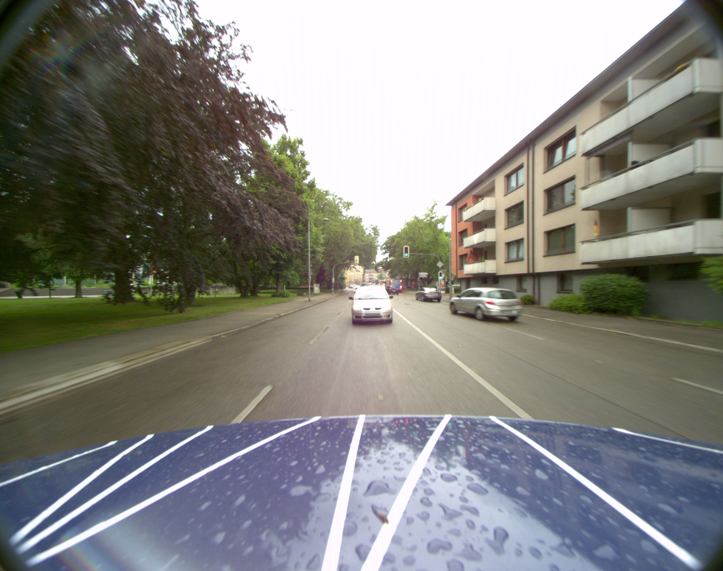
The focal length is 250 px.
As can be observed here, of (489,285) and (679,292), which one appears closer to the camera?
(679,292)

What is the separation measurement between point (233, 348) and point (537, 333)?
10002 millimetres

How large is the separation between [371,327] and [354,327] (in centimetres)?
70

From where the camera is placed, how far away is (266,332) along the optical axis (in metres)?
9.87

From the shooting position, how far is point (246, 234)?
1056 centimetres

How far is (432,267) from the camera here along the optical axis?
51.0m

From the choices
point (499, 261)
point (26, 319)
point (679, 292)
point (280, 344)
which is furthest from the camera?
point (499, 261)

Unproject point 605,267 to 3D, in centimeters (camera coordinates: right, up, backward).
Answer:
(1216, 106, -1274)

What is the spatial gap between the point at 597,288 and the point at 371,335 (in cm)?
1130

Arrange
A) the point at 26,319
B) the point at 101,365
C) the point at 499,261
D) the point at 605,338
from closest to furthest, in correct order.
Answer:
the point at 101,365, the point at 605,338, the point at 26,319, the point at 499,261

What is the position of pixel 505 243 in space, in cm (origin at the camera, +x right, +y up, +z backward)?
(1180, 373, -2107)

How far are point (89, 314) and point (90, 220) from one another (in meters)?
13.0

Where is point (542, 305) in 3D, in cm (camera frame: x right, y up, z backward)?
(1238, -115, -1750)

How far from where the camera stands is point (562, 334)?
855 cm

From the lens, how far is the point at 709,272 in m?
8.09

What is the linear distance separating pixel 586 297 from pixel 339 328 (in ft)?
40.1

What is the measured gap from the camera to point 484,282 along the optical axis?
2544 centimetres

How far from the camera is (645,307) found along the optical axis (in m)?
11.3

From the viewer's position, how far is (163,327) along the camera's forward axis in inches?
395

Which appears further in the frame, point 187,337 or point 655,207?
point 655,207

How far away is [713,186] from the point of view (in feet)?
31.2

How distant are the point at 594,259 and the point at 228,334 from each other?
1657cm

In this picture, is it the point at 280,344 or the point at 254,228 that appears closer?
the point at 280,344
